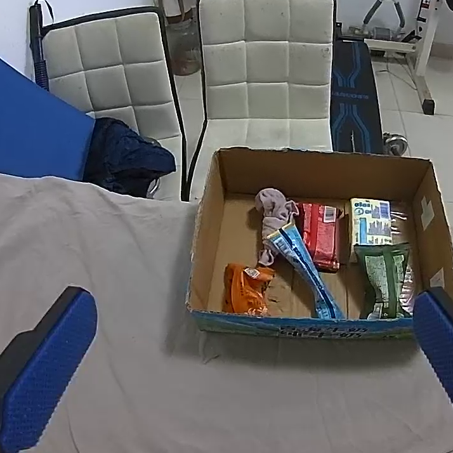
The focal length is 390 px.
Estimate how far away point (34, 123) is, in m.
0.844
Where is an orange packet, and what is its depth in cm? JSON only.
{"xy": [244, 286], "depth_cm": 48.9}
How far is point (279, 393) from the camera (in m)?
0.433
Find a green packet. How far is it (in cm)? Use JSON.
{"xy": [387, 274], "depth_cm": 47.0}
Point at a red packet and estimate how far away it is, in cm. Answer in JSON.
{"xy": [323, 233], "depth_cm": 55.1}
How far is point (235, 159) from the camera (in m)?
0.580
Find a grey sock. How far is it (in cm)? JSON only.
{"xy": [273, 207], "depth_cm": 55.7}
